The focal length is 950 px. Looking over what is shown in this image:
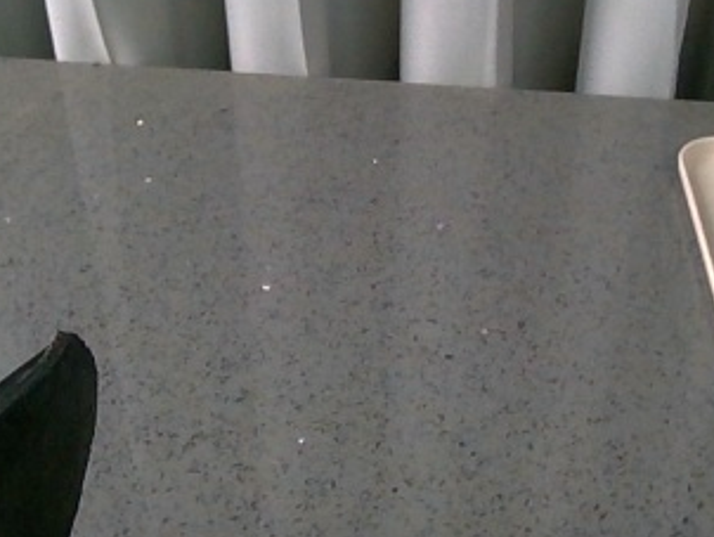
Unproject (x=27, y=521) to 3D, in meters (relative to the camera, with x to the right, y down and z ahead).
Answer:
(-0.030, 0.023, 0.088)

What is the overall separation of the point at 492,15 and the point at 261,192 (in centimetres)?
21.1

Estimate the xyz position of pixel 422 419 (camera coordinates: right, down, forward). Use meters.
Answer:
(0.028, 0.065, 0.418)

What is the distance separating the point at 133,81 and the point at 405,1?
0.697 feet

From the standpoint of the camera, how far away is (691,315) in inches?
18.62

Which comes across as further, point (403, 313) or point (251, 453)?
point (403, 313)

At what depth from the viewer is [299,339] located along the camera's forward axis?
46.2 cm

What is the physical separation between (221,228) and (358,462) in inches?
7.49

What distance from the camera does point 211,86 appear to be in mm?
695

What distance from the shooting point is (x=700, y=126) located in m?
0.637

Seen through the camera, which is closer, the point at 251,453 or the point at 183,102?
the point at 251,453

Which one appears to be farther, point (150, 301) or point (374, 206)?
point (374, 206)

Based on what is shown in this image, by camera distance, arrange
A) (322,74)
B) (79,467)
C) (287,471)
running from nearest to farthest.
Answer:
(79,467) → (287,471) → (322,74)

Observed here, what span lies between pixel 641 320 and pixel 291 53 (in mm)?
337

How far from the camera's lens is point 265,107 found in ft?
2.184

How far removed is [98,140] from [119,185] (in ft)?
0.208

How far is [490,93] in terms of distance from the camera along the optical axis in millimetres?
682

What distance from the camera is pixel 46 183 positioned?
1.915 ft

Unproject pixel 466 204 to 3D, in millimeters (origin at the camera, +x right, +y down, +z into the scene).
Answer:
(65, -38, 559)

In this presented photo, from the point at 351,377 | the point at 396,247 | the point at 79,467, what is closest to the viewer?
the point at 79,467

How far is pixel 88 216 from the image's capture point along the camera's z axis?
1.805ft

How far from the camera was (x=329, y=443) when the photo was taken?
0.407 metres
